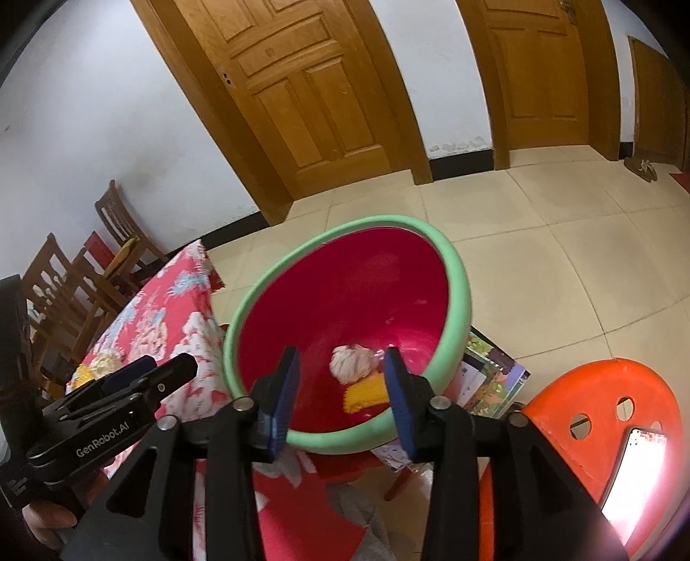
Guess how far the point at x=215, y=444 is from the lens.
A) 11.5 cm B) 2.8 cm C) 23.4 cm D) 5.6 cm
D
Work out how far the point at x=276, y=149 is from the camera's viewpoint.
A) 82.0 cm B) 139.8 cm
B
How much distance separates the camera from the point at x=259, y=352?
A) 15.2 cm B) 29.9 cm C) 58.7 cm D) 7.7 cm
B
